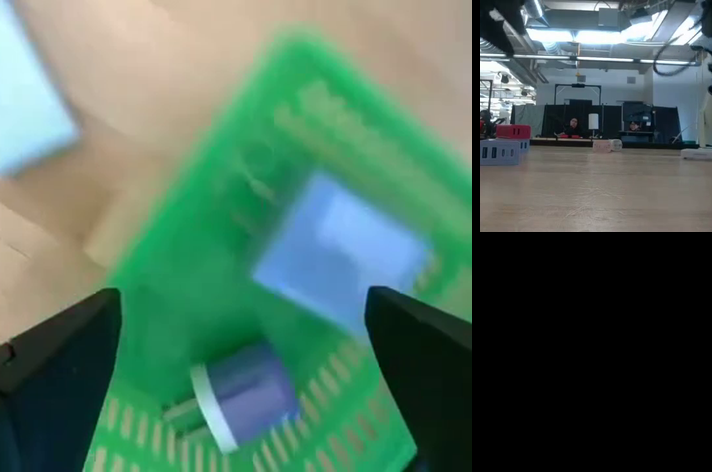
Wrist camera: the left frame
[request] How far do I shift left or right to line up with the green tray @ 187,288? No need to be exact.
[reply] 2 cm to the left
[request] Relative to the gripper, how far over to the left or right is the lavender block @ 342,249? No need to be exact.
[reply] 4 cm to the right
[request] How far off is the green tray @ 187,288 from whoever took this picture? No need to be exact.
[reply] 17 cm
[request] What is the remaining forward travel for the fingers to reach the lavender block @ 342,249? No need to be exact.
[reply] 4 cm
